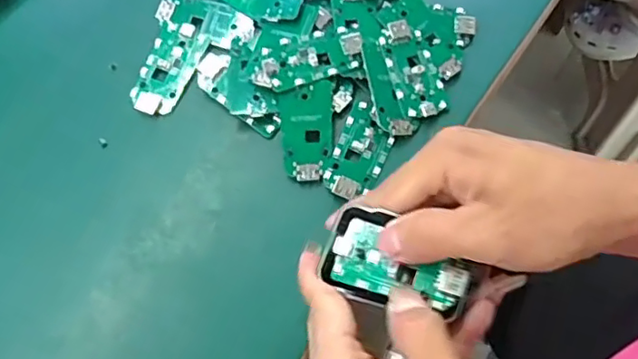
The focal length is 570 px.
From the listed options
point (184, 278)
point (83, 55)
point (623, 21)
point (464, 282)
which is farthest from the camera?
point (623, 21)

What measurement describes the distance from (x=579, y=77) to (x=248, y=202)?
992 millimetres

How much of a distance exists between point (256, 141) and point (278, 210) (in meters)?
0.047

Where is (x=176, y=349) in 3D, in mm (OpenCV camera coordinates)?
(-75, 90, 318)

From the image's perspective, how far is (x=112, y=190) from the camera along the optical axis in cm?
35.4

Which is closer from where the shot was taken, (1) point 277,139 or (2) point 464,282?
(2) point 464,282

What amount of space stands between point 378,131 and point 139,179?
14.7 cm

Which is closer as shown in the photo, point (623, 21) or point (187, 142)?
point (187, 142)

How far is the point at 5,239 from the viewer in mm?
351

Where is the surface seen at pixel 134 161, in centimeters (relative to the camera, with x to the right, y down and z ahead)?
(-11.1, -1.1, 35.8)

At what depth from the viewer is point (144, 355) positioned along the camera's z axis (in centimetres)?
31.8

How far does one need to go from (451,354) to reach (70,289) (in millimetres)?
220

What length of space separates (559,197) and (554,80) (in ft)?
3.282

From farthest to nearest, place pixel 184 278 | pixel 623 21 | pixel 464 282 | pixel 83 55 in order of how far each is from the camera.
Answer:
pixel 623 21, pixel 83 55, pixel 184 278, pixel 464 282

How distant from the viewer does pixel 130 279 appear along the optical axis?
0.333 metres

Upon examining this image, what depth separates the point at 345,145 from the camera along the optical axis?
346 mm

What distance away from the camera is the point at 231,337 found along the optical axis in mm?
319

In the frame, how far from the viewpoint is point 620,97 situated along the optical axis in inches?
38.68

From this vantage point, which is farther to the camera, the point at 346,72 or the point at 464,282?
the point at 346,72

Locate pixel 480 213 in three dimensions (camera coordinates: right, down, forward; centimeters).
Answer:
(6.9, 1.4, 24.0)

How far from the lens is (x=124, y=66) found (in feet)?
1.247

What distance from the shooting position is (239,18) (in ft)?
1.257

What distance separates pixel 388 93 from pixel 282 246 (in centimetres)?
11.3
